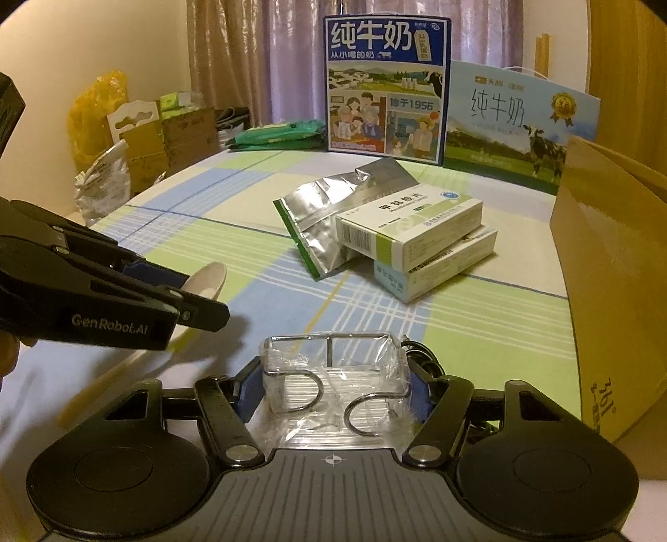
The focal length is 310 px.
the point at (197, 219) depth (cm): 36
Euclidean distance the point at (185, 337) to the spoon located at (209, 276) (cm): 5
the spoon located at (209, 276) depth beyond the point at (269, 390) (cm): 7
